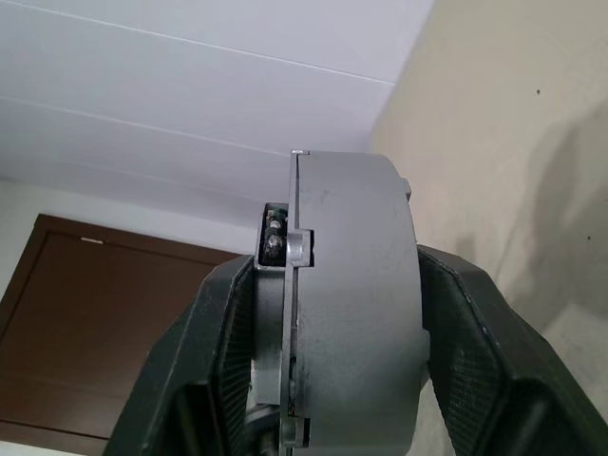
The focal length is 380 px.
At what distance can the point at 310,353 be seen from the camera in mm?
75

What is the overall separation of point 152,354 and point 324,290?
0.03 metres

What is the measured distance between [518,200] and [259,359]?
0.23 meters

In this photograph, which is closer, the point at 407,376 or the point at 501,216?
the point at 407,376

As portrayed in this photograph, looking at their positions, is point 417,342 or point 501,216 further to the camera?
point 501,216

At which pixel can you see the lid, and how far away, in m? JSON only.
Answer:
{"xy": [294, 313], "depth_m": 0.077}

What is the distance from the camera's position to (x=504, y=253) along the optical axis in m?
0.25

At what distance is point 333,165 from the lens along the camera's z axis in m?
0.10

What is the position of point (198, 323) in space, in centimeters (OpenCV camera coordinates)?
(-1.8, 1.7, 6.6)

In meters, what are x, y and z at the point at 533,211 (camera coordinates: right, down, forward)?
(0.143, -0.010, 0.226)

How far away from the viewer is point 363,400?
0.08m

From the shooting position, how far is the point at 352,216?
88 millimetres

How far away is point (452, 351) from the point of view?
0.07m

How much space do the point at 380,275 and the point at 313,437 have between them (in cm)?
3.6

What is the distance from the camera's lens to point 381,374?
7.5 centimetres

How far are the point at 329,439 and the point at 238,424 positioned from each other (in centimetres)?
2.0

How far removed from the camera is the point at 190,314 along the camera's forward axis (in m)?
0.07

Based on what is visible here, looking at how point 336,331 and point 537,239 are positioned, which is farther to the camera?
point 537,239
